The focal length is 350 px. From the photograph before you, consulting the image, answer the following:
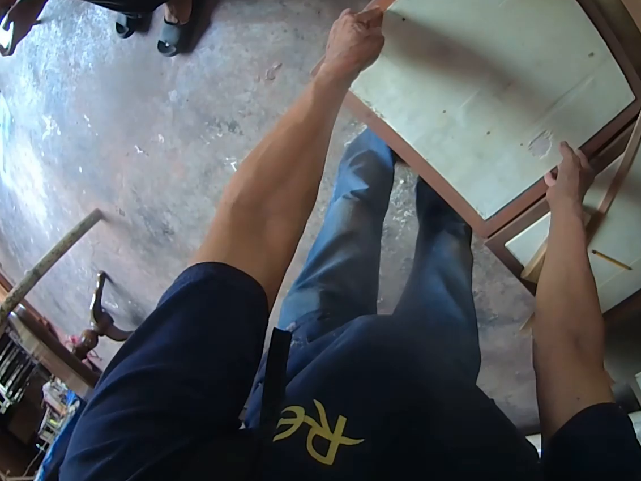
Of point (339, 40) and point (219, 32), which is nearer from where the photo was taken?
point (339, 40)

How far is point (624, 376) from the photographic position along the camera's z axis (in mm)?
841

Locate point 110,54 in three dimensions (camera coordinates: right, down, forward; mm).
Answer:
(-892, -742, 1097)

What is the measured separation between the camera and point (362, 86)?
21.31 inches

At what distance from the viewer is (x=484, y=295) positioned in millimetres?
1292

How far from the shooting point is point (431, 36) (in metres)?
0.456

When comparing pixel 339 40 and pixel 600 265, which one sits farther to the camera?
pixel 600 265

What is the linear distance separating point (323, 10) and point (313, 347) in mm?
896

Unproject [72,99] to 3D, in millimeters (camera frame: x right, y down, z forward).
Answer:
(-1237, -654, 1287)

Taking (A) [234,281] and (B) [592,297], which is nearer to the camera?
(A) [234,281]

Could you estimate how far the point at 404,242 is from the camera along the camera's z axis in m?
1.252

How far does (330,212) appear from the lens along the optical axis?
71.0 cm

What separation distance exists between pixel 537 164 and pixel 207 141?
3.565ft

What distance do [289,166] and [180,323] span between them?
0.619 ft

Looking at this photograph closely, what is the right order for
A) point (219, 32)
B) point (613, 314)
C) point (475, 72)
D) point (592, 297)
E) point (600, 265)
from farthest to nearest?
point (219, 32) > point (613, 314) > point (600, 265) > point (475, 72) > point (592, 297)

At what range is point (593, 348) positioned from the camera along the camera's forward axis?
27.3 cm

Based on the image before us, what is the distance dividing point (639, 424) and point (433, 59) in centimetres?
176.7

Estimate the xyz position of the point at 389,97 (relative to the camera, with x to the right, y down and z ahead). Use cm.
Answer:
(11.4, -23.9, 54.2)

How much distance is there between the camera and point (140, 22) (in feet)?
3.156

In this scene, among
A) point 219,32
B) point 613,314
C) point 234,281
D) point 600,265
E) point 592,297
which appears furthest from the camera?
point 219,32

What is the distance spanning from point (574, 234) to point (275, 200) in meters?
0.376

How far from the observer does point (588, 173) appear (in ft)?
1.408

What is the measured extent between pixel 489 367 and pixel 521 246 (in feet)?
3.943
